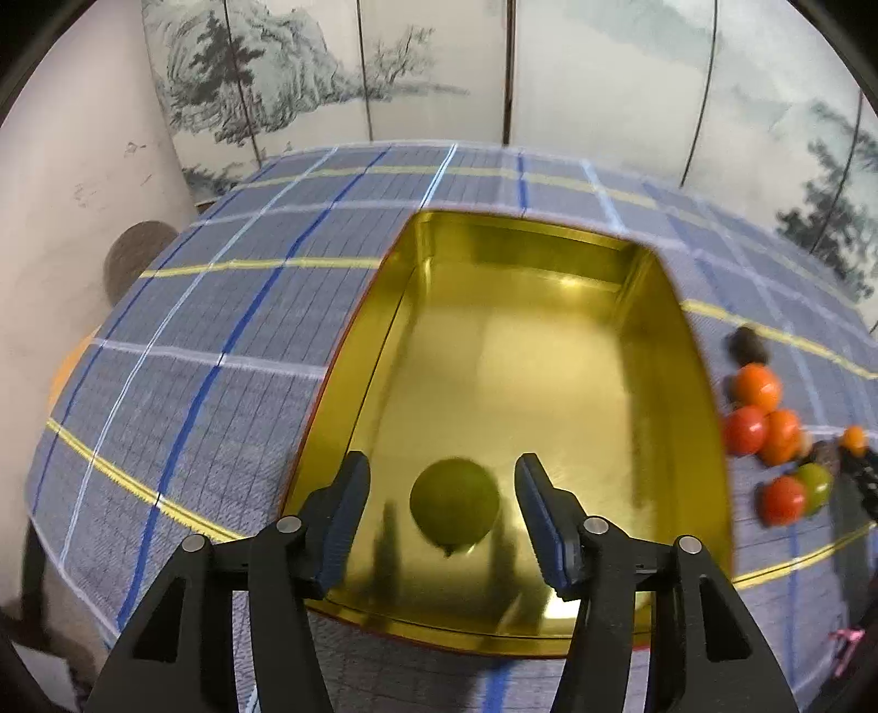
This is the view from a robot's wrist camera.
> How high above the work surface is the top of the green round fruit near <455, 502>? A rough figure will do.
3 cm
